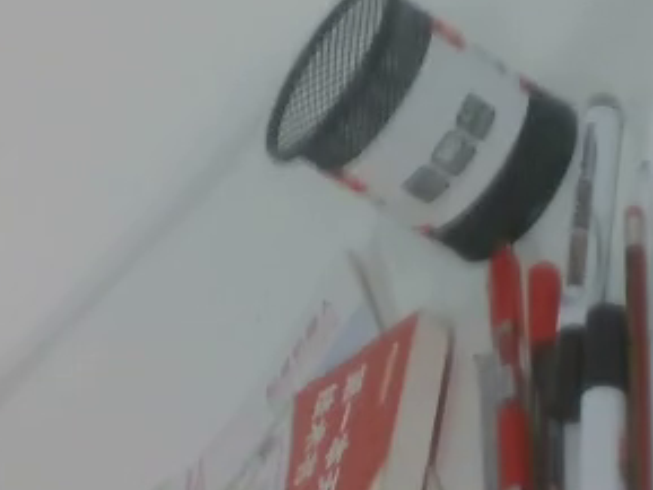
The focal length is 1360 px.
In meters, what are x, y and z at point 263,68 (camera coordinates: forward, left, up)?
(0.955, 0.044, 0.123)

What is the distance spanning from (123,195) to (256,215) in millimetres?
182

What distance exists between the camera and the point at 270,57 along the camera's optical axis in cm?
94.6

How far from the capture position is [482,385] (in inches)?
20.62

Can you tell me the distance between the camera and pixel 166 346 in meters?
0.927

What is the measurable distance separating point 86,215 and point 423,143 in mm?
569

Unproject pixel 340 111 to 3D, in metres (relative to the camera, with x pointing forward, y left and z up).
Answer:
(0.536, -0.005, 0.052)

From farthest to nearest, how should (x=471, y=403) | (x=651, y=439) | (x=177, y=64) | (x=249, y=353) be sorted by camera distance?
(x=177, y=64)
(x=249, y=353)
(x=471, y=403)
(x=651, y=439)

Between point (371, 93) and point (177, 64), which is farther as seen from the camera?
point (177, 64)

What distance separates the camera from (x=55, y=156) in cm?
102.8

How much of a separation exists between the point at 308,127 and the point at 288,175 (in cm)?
33.4

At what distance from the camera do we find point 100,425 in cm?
96.6

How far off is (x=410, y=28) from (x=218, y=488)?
0.268 m

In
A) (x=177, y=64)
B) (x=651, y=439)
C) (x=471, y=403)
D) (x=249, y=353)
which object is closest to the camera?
(x=651, y=439)

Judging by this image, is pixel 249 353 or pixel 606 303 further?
pixel 249 353

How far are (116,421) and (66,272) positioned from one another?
216 millimetres

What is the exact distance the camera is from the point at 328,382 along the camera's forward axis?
63.0cm

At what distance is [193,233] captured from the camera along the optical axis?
39.94 inches

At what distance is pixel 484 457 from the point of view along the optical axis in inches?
19.53

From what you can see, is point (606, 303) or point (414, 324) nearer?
point (606, 303)

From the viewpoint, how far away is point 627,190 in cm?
51.2

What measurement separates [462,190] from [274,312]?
24.6cm

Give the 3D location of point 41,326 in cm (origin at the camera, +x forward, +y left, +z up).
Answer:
(116.6, 23.5, -6.8)
